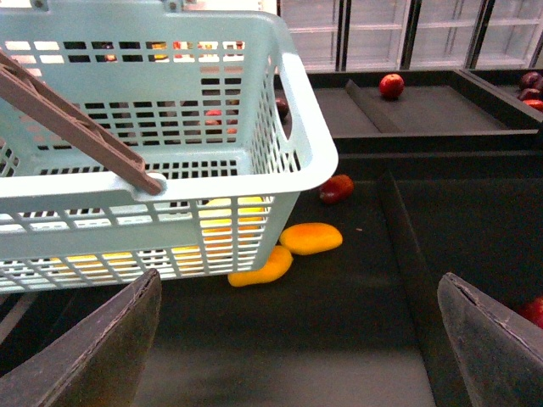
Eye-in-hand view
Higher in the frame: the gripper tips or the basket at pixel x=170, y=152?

the basket at pixel x=170, y=152

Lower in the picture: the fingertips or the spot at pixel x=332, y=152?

the fingertips

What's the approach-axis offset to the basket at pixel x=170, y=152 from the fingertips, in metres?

0.386 metres

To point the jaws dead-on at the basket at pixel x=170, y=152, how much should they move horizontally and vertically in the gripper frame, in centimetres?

left 15.5 centimetres / down 10.5 centimetres

